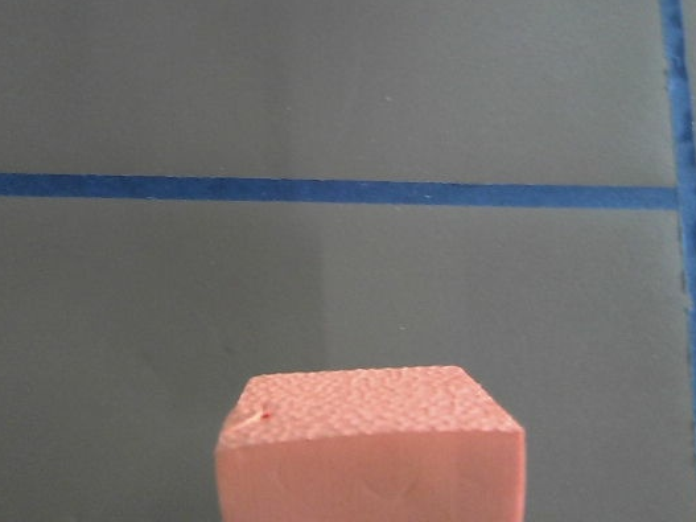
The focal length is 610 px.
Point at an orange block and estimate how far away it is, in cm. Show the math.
Position in the image: (390, 443)
Endpoints: (218, 444), (523, 444)
Apparent size = 523 − 218 = 305 px
Real size ≈ 5.9 cm
Distance = focal length × real size ÷ apparent size = 610 × 5.9 ÷ 305 = 11.8 cm
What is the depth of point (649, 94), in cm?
27.2
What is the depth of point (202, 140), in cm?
26.7
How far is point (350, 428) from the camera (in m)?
0.122
